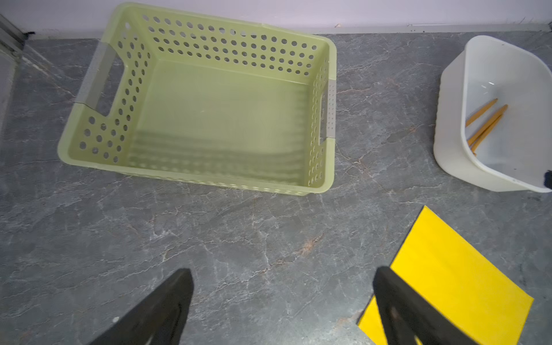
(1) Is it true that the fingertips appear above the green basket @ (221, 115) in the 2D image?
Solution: No.
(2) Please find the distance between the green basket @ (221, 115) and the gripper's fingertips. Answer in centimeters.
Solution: Approximately 27.5 centimeters.
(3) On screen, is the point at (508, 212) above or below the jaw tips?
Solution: Above.
